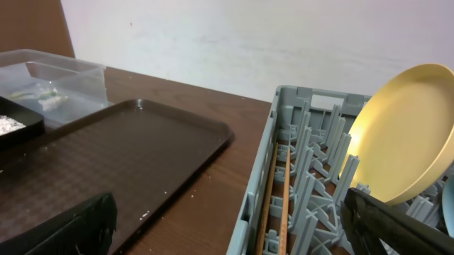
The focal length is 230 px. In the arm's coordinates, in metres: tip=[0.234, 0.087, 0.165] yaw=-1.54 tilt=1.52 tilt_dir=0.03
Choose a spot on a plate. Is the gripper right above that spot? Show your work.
Plate: pixel (397, 134)
Where the gripper would land: below the image
Error right in the image ~ 0.215 m
Error up in the image ~ 0.180 m
Image right, in the arm's axes = (cos(yaw), sin(yaw)) = (cos(-1.54), sin(-1.54)) = (0.031, -1.000)
Image up, in the arm's axes = (-sin(yaw), cos(yaw)) = (1.000, 0.031)
Move = error right * image right + error up * image up = 0.215 * (0.031, -1.000) + 0.180 * (1.000, 0.031) = (0.187, -0.209) m
Target = tip + move = (0.234, 0.087) + (0.187, -0.209) = (0.421, -0.122) m
Distance to move = sqrt(0.187**2 + (-0.209)**2) = 0.280 m
Lined up (within 0.02 m)? 0.280 >= 0.02, so no
